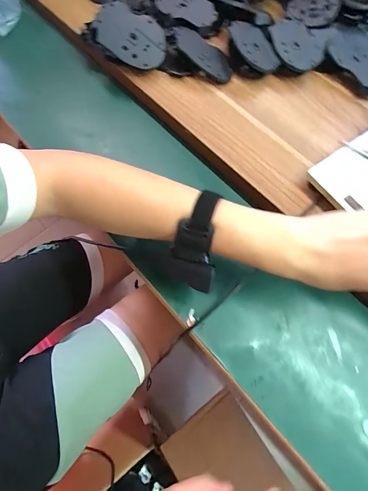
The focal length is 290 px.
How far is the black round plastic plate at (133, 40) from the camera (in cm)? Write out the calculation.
Endpoints: (95, 16), (165, 56)
Real size ≈ 11.8 cm
Size in pixels = √((165 - 95)² + (56 - 16)²) = 81 px
Depth = focal length × real size / size in pixels = 290 × 11.8 / 81 = 42.2 cm
